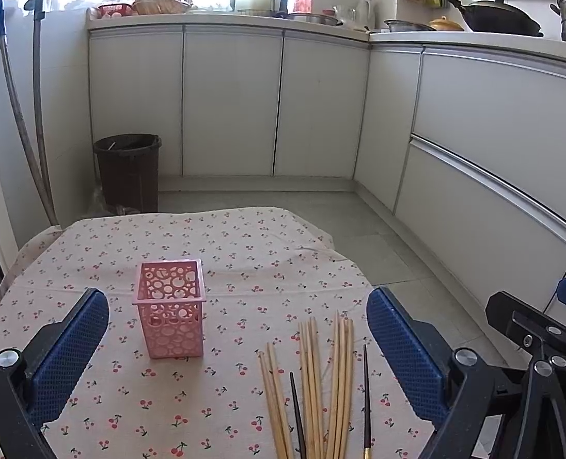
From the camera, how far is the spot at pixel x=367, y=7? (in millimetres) 1458 mm
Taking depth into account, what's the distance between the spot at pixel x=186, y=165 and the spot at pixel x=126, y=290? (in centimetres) 95.4 cm
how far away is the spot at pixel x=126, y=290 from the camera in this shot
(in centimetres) 44.2 cm
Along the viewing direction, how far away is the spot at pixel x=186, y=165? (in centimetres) 130.3 cm
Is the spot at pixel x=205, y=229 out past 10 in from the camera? yes
